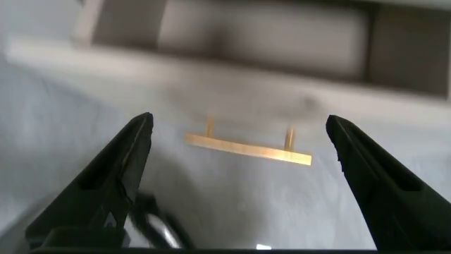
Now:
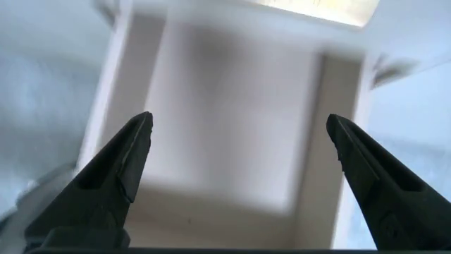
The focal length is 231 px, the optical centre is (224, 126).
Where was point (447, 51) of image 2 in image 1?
out of view
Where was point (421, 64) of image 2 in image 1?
out of view
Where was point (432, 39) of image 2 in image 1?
out of view
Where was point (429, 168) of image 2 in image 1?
out of view
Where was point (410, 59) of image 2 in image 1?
out of view
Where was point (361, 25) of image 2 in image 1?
out of view
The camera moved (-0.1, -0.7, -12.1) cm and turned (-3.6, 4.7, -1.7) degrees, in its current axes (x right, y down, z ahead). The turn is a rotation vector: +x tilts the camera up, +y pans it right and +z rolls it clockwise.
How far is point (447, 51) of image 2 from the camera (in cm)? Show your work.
In image 1: out of view, so can't triangulate
Depth ≈ 21.2 cm
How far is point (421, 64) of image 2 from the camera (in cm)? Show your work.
In image 1: out of view, so can't triangulate
Depth ≈ 24.4 cm
